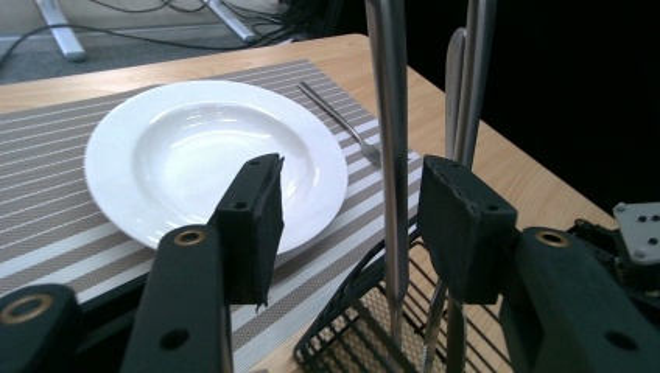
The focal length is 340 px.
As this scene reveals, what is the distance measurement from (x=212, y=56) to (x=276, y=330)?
1.184 feet

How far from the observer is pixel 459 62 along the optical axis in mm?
146

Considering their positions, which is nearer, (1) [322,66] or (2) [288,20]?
(1) [322,66]

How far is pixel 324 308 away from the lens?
235 millimetres

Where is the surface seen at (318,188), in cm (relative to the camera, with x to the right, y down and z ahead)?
(-0.9, 0.3, 29.8)

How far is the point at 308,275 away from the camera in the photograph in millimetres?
272

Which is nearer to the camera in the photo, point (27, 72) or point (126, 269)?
point (126, 269)

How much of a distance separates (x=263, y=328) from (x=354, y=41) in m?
0.513

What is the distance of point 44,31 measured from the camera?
4.435 feet

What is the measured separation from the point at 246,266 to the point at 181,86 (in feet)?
0.994

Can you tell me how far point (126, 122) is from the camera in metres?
0.284

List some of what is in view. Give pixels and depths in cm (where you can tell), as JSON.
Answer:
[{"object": "fork", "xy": [335, 117], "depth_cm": 42.0}, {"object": "black wire cutlery basket", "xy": [351, 342]}, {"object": "white plate", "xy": [195, 146], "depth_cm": 31.8}, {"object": "striped placemat", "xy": [47, 233], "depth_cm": 23.8}]

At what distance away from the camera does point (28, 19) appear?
4.508 feet

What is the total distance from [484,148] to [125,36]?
1638 mm

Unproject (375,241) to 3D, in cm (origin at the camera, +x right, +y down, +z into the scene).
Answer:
(4.4, 5.2, 31.4)

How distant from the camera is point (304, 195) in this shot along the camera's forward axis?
0.988 feet

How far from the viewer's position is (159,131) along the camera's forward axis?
0.991 feet

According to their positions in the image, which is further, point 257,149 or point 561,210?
point 561,210
